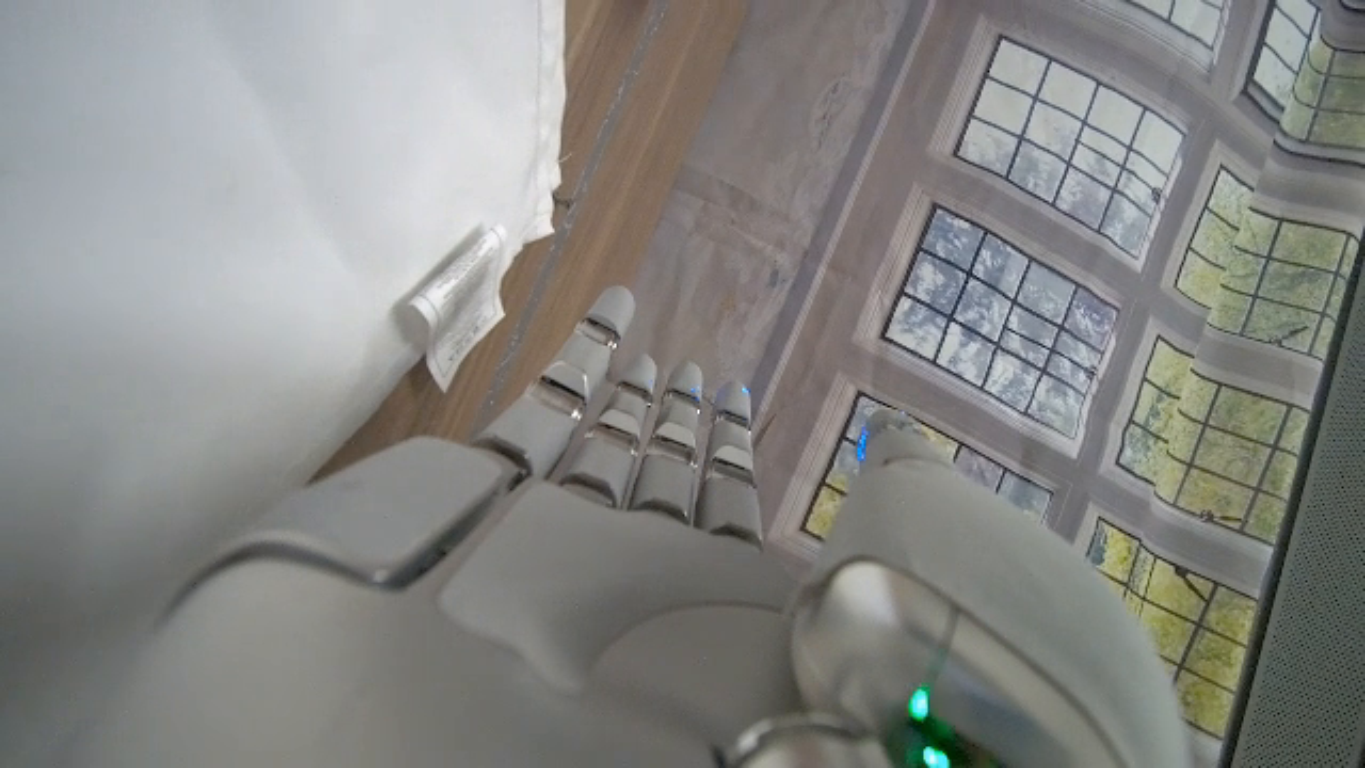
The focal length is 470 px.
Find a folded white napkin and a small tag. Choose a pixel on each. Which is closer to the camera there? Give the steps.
Folded white napkin: at (216, 237), depth ~ 10.5 cm
Small tag: at (459, 301), depth ~ 19.0 cm
Depths: 10.5 < 19.0
Answer: folded white napkin
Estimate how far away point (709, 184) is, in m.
0.567
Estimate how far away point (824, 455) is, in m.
0.536
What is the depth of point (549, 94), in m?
0.203
